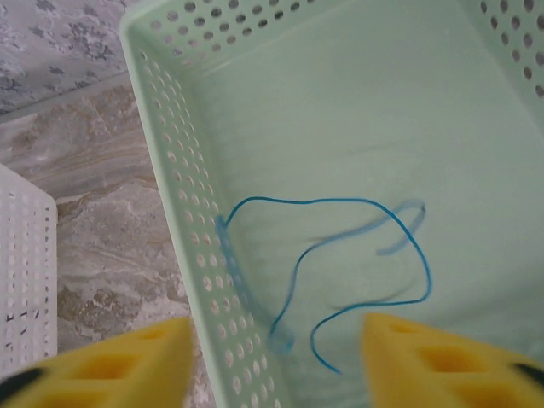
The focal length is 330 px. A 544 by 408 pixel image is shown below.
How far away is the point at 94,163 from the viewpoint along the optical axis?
1.074 feet

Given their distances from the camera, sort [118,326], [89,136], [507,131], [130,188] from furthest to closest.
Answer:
[89,136] → [130,188] → [118,326] → [507,131]

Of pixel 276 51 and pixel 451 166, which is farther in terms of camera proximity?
pixel 276 51

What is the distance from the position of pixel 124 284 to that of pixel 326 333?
17.9cm

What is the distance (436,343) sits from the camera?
0.235 feet

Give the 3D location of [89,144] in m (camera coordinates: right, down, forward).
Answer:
(-0.183, -0.060, 0.333)

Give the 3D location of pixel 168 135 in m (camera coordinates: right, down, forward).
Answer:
(-0.072, -0.048, 0.231)

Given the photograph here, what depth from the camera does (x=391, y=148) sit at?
251mm

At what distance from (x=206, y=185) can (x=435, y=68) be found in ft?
0.64

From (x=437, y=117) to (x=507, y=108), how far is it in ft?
0.15

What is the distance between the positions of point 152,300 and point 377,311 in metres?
0.18

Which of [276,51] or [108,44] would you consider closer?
[276,51]

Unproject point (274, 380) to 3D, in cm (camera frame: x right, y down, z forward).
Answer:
(0.1, 12.0, 22.6)

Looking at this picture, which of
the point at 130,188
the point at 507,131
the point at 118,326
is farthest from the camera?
the point at 130,188

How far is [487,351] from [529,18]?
0.24 meters

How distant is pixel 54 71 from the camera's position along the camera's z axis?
344 mm

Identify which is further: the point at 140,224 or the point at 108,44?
the point at 108,44

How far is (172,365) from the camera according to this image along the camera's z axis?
7.4 centimetres

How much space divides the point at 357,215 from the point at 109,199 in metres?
0.23

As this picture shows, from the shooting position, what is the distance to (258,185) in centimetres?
27.3

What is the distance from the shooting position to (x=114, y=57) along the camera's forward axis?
33.9 centimetres

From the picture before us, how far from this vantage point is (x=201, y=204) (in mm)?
237

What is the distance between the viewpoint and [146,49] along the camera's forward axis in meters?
0.25
